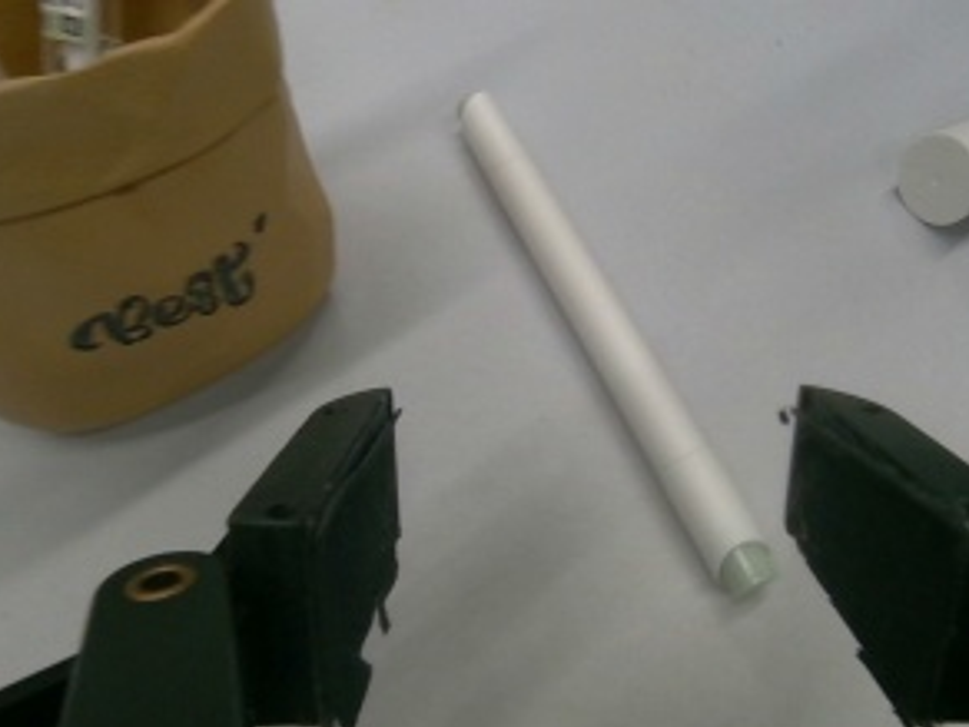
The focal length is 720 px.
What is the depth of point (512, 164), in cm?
18.4
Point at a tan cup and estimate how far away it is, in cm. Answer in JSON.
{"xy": [91, 234], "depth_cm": 11.0}
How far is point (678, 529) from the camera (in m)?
0.150
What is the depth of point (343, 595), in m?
0.076
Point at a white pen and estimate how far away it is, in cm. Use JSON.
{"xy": [615, 340], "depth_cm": 16.0}
